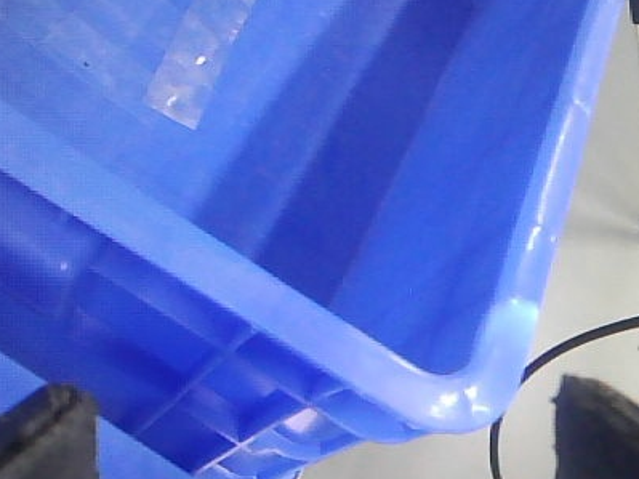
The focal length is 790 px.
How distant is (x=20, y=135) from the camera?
0.183 metres

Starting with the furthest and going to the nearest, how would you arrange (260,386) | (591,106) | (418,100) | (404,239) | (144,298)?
(418,100) → (404,239) → (591,106) → (260,386) → (144,298)

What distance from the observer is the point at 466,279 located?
25.1cm

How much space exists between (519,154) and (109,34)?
0.748 feet

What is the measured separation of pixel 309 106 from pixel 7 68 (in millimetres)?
164

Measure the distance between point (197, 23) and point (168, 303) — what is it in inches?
10.68

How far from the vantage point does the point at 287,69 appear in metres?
0.459

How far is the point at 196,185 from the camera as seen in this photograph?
393 mm

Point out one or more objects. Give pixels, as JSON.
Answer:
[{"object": "black cable", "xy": [494, 455]}]

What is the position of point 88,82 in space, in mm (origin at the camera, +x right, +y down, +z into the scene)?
(-112, -76, 386)

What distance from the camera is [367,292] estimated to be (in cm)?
36.1

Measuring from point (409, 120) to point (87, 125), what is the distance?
0.198 m

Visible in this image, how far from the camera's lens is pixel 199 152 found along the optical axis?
403mm

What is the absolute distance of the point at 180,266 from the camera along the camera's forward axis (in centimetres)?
18.8

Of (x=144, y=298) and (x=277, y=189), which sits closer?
(x=144, y=298)

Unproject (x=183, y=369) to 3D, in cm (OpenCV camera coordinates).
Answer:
(-4.1, 3.9, 23.9)

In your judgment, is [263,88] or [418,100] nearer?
[263,88]

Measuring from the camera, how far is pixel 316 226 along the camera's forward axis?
41.7 centimetres
